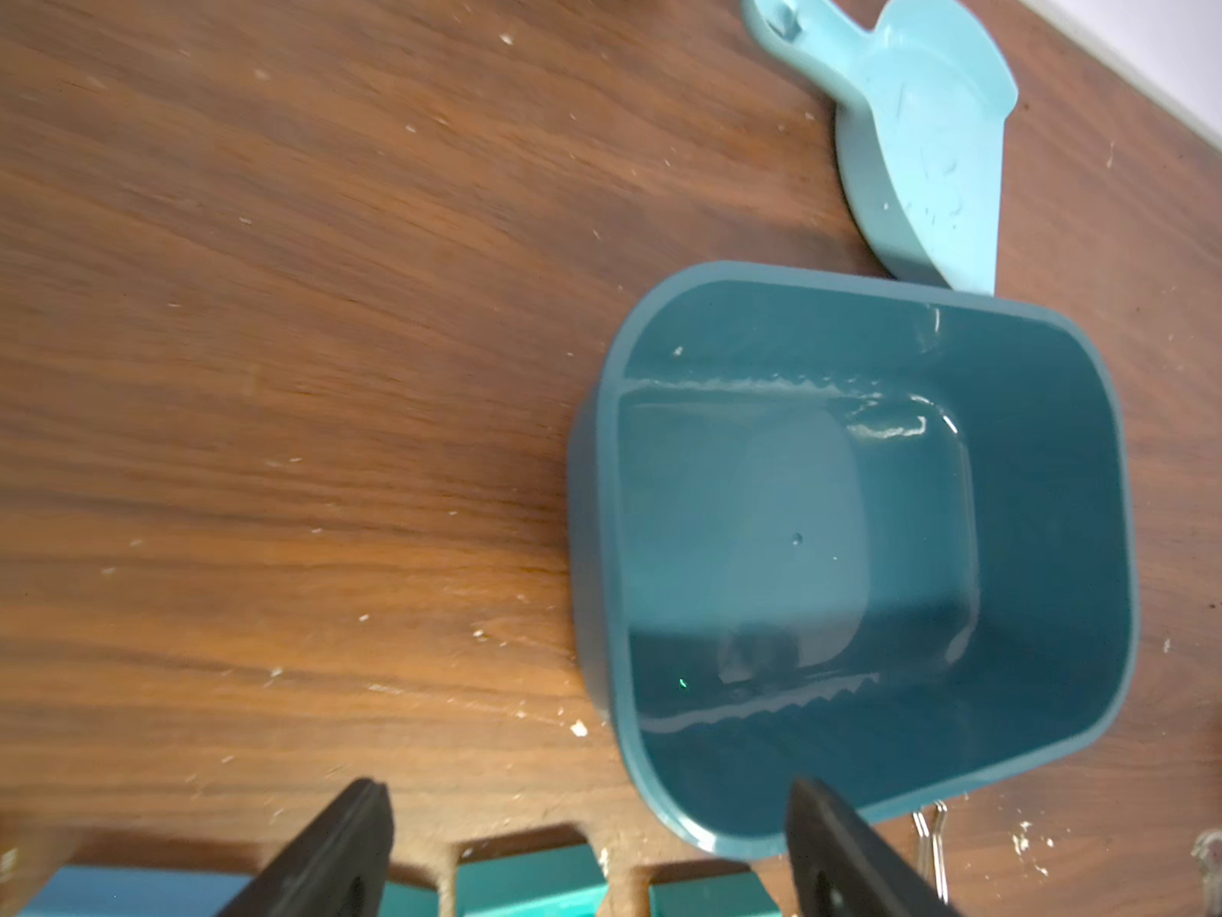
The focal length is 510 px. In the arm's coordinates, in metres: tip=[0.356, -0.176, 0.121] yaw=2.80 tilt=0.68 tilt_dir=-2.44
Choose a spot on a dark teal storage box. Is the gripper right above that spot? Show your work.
Dark teal storage box: at (853, 558)
Where the gripper would land: (475, 662)
Offset right in the picture ≈ 0.179 m
Offset up in the picture ≈ 0.034 m
Picture right, in the arm's axes = (cos(yaw), sin(yaw)) = (cos(2.80), sin(2.80)) = (-0.942, 0.335)
Picture up, in the arm's axes = (-sin(yaw), cos(yaw)) = (-0.335, -0.942)
Move = offset right × picture right + offset up × picture up = 0.179 × (-0.942, 0.335) + 0.034 × (-0.335, -0.942) = (-0.180, 0.028) m
Target = tip + move = (0.356, -0.176) + (-0.180, 0.028) = (0.176, -0.148) m
Length of the move = √((-0.180)² + 0.028²) = 0.182 m
Lined up (within 0.02 m)? 0.182 ≥ 0.02, so no
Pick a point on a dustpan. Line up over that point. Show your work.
Dustpan: at (919, 81)
Where the gripper would land: (475, 662)
Offset right in the picture ≈ 0.220 m
Offset up in the picture ≈ 0.267 m
Picture right, in the arm's axes = (cos(yaw), sin(yaw)) = (cos(2.80), sin(2.80)) = (-0.942, 0.335)
Picture up, in the arm's axes = (-sin(yaw), cos(yaw)) = (-0.335, -0.942)
Move = offset right × picture right + offset up × picture up = 0.220 × (-0.942, 0.335) + 0.267 × (-0.335, -0.942) = (-0.297, -0.178) m
Target = tip + move = (0.356, -0.176) + (-0.297, -0.178) = (0.059, -0.354) m
Length of the move = √((-0.297)² + (-0.178)²) = 0.346 m
Lined up before moving (within 0.02 m)? 0.346 ≥ 0.02, so no
